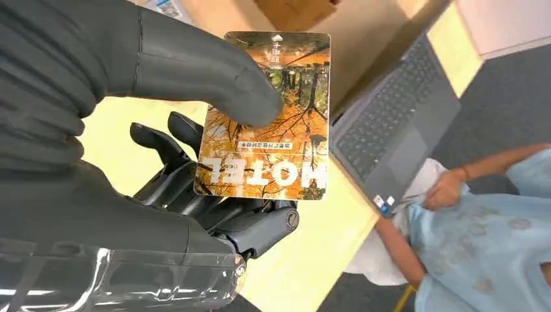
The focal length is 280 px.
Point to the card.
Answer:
(286,133)

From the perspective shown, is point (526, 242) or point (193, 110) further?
point (526, 242)

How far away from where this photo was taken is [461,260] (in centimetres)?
74.4

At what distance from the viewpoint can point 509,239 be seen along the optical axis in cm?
69.3

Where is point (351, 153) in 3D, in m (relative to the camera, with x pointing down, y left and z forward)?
(-0.008, -0.146, 0.544)

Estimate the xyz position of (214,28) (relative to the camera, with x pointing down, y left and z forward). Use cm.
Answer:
(-20.2, 9.6, 43.9)

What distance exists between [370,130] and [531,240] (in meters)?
0.496

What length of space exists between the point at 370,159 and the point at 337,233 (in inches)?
6.37

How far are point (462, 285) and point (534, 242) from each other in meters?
0.191

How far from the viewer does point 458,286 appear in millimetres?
732

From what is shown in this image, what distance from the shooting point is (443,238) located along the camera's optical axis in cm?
81.8

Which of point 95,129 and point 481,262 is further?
point 481,262

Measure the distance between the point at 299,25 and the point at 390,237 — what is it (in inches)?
26.63

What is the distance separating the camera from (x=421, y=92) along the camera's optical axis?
2.072 feet

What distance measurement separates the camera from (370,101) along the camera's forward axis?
55.6 centimetres

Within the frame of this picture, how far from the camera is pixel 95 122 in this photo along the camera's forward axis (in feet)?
1.203

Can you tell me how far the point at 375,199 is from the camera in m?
0.584
